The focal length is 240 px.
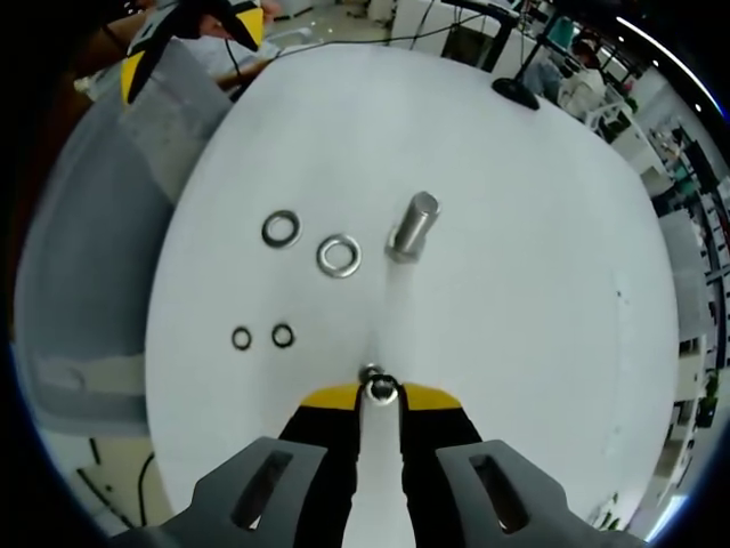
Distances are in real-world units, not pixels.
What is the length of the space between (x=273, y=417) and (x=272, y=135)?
0.276 m

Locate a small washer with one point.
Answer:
[384,389]

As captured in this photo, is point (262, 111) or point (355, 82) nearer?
point (262, 111)

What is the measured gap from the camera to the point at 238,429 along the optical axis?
14.2 cm

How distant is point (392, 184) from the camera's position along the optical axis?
0.694 ft

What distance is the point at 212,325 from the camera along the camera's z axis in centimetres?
16.2

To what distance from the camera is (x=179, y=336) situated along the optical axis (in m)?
0.156

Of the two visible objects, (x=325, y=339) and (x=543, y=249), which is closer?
(x=325, y=339)

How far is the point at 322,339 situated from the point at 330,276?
0.048 meters

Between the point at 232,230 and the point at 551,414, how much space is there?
356mm

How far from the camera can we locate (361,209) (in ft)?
0.659

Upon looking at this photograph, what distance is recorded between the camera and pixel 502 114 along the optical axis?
278 mm

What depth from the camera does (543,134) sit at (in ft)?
0.932

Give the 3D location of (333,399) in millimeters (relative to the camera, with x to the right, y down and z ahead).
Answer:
(-16, 49, 89)

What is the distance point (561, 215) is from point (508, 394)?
23.0cm

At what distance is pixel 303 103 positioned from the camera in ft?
0.782

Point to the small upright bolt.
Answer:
(371, 372)

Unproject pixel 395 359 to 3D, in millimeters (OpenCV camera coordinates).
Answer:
(16, 59, 171)

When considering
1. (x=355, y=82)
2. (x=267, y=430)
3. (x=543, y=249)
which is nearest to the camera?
(x=267, y=430)
